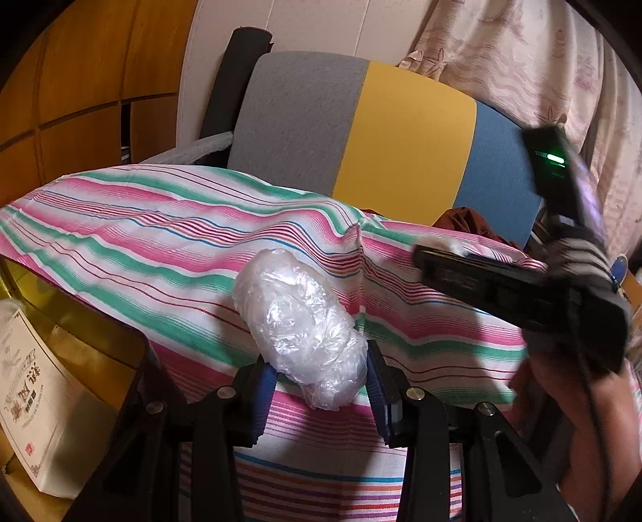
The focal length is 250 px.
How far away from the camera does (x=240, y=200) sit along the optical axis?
0.860ft

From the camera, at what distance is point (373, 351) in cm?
10.2

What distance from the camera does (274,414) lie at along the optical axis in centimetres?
10.7

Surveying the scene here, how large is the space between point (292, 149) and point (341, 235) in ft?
1.883

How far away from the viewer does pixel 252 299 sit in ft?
0.293

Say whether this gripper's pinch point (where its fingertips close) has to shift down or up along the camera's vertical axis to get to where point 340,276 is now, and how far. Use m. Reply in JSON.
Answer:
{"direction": "up", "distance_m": 0.038}

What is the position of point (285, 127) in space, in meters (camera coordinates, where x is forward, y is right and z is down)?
(0.654, -0.102, -0.478)

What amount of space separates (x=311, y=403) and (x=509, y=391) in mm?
167

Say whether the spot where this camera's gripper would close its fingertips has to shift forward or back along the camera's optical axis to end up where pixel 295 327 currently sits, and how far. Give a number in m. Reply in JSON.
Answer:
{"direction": "back", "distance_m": 0.041}

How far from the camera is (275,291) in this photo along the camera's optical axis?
0.090m

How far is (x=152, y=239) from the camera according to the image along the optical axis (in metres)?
0.193

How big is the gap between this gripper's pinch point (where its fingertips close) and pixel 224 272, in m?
0.082

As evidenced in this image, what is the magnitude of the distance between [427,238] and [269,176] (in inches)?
24.89

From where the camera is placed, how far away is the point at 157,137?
0.813 m

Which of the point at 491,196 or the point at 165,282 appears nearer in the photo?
the point at 165,282

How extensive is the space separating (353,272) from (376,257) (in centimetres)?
4.0

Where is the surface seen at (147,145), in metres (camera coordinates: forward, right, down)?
(0.774, -0.760, -0.601)

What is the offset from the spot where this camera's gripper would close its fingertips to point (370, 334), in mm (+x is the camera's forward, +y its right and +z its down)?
(25, 34, 0)

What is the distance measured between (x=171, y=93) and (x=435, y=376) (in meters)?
1.371

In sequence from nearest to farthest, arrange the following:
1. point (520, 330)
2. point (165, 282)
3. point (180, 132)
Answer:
point (165, 282) → point (520, 330) → point (180, 132)

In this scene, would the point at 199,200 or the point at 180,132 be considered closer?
the point at 199,200

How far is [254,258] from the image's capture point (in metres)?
0.096

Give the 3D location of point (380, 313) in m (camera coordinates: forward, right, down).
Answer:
(0.177, 0.045, 0.024)

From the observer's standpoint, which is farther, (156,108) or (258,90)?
(156,108)

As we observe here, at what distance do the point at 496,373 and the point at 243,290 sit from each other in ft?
0.655

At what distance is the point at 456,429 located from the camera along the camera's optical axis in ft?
0.195

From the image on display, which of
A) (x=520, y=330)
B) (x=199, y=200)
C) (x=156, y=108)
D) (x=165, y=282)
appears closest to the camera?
(x=165, y=282)
